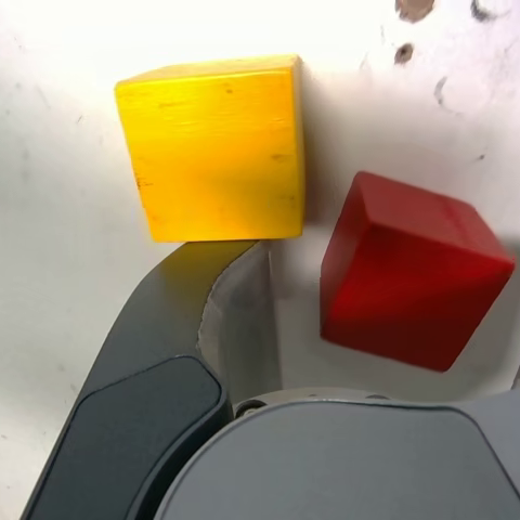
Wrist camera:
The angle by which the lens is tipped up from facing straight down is 31°.
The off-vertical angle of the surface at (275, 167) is 88°.
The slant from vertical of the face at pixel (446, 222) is 1°.
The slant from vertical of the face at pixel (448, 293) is 89°.
